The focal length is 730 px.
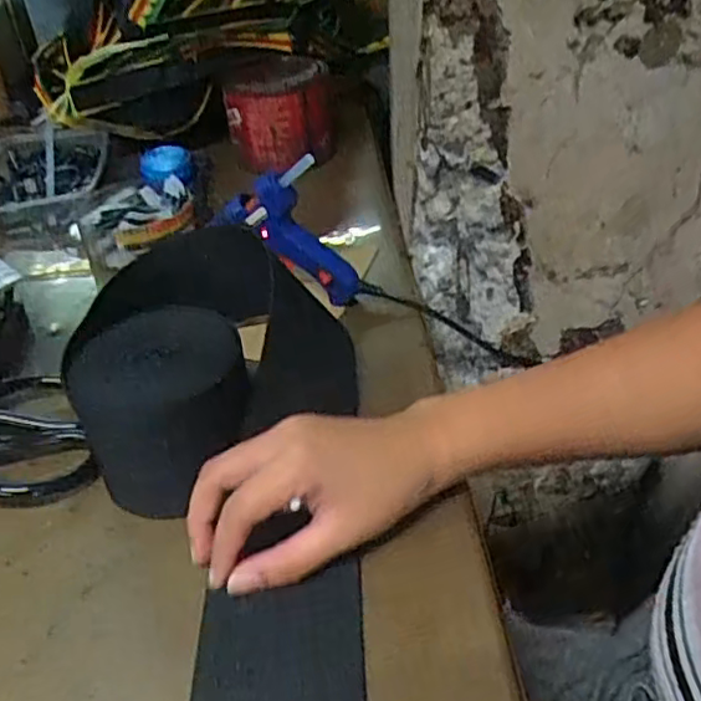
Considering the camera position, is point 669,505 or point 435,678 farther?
point 669,505

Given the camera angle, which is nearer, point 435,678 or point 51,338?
point 435,678

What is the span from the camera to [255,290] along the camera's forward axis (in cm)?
46.4

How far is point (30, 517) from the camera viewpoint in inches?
16.01

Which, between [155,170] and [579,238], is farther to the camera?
[155,170]

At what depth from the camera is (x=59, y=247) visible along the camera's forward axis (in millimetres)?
676

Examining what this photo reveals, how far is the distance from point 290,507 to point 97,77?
556 millimetres

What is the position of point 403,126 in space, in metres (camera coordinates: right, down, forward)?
(0.047, -0.199, 0.651)

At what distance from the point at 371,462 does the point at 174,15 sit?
608 mm

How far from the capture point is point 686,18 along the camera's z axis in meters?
0.407

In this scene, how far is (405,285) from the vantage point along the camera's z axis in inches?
23.12

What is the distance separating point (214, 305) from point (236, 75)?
0.375m

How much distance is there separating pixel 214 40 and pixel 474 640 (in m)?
0.658

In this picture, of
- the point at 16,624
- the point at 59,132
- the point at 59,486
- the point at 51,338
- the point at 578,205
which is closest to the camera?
the point at 16,624

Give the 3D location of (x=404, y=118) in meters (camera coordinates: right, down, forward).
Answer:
(0.047, -0.204, 0.646)

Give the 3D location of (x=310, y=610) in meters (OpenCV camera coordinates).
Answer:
(-0.020, 0.126, 0.350)

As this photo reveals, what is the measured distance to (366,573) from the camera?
362 millimetres

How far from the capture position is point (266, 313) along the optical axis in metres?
0.474

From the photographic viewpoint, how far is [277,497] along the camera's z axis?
1.137ft

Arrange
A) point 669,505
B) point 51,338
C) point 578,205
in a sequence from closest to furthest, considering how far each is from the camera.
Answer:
point 578,205 → point 51,338 → point 669,505

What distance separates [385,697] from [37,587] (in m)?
0.187

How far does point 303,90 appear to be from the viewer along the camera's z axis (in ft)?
2.347

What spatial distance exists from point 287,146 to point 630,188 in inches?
15.65
